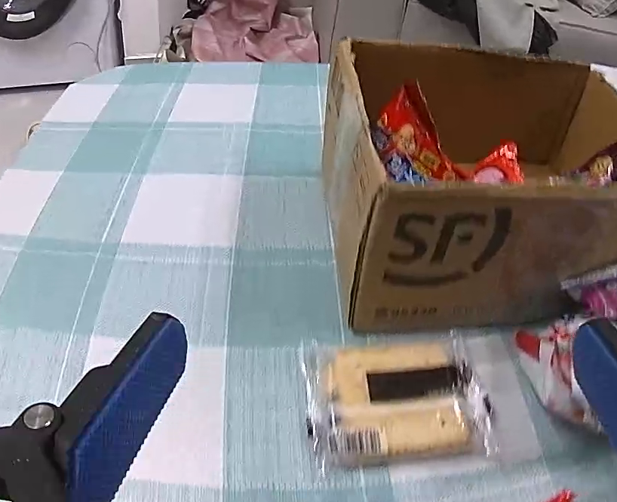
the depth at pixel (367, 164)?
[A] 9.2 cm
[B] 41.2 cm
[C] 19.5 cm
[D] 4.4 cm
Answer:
[C] 19.5 cm
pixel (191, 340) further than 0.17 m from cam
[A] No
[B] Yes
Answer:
[B] Yes
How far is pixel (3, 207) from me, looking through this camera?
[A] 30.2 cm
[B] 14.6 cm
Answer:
[A] 30.2 cm
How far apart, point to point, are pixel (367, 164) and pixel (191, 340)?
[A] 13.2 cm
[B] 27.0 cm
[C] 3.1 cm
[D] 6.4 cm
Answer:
[A] 13.2 cm
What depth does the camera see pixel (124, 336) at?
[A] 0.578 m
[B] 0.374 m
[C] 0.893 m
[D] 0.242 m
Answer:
[D] 0.242 m
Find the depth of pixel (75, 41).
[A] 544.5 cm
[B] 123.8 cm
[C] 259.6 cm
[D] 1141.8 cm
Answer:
[B] 123.8 cm
